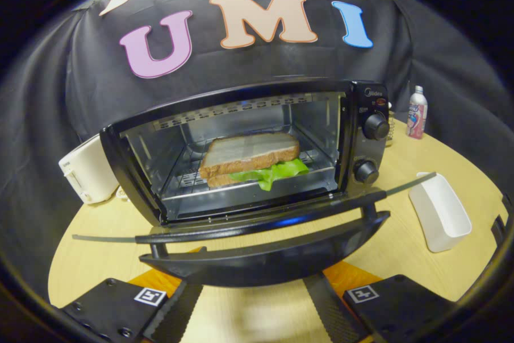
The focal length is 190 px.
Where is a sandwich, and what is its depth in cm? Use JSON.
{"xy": [256, 157], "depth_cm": 20.3}
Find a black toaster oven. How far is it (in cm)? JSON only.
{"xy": [332, 111], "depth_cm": 20.6}
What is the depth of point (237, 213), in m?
0.234
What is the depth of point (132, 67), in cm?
44.1
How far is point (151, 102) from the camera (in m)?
0.549
